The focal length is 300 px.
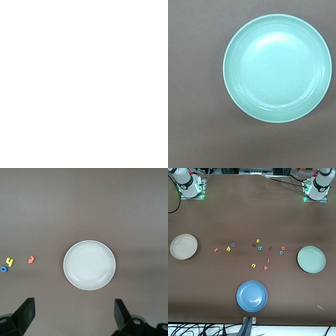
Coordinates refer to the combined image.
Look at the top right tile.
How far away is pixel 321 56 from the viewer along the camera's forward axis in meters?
0.537

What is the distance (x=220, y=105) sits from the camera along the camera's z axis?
0.574m

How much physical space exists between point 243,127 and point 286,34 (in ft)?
0.646

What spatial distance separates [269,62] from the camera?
0.553m

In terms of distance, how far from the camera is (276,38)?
1.793ft

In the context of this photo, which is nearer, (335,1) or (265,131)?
(335,1)

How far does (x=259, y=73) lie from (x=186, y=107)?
0.154 meters

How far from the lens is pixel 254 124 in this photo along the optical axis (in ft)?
1.892

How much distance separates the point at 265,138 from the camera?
58.0 cm

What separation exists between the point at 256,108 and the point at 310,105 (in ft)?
0.329

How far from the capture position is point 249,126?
0.578 m

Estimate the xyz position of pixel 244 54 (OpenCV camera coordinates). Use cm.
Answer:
(-1.3, -5.4, 55.0)

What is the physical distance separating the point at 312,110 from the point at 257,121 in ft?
0.358

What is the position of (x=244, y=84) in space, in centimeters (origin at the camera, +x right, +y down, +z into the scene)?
(-1.3, 0.1, 55.8)

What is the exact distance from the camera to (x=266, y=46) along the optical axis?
549 millimetres

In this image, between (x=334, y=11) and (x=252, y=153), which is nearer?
(x=334, y=11)

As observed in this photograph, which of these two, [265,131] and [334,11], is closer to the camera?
[334,11]
